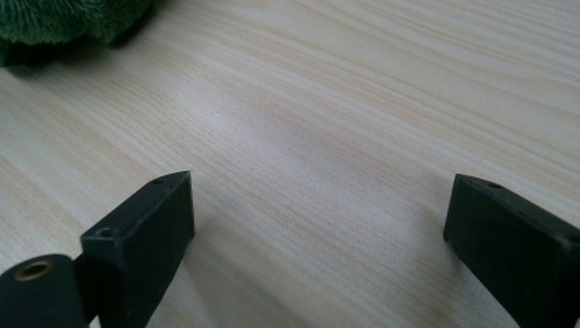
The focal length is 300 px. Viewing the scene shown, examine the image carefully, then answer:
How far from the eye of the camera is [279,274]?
9.5 centimetres

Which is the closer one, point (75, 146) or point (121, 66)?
point (75, 146)

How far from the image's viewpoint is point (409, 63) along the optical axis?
13.9 centimetres

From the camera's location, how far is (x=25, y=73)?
0.137 meters

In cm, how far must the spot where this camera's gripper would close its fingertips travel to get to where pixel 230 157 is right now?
3.3

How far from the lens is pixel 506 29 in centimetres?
15.0

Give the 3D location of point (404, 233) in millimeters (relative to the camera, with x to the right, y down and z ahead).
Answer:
(39, 24, 101)

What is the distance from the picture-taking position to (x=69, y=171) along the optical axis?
0.370 feet

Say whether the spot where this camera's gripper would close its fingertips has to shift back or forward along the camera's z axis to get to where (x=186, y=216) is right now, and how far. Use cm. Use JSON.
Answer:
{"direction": "back", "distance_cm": 3.1}

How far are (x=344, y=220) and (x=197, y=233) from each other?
5.1 cm

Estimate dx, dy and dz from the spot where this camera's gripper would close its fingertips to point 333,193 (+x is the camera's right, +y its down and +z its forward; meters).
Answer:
(0.007, 0.004, -0.004)

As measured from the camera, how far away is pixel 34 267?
51mm

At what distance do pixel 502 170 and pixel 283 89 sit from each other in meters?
0.093

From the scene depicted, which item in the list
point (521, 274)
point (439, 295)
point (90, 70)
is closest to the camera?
point (521, 274)

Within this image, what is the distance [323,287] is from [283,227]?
0.076 ft

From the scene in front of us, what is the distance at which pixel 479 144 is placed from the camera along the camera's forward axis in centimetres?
11.8

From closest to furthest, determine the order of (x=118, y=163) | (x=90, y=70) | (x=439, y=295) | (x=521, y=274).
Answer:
(x=521, y=274), (x=439, y=295), (x=118, y=163), (x=90, y=70)

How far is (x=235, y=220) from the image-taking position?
0.104 metres

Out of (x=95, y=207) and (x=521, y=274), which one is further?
(x=95, y=207)

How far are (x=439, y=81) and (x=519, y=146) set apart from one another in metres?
0.042

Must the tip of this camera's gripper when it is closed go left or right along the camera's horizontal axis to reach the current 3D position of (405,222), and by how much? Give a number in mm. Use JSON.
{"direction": "right", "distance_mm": 31}

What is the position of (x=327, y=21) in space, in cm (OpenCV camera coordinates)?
(2.0, -7.4, 15.3)

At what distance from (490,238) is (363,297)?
41 millimetres

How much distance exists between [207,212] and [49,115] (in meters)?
0.084

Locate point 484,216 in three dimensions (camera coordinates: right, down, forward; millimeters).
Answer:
(48, 13, 72)

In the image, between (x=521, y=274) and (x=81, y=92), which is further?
(x=81, y=92)

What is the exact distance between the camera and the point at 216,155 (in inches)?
4.57
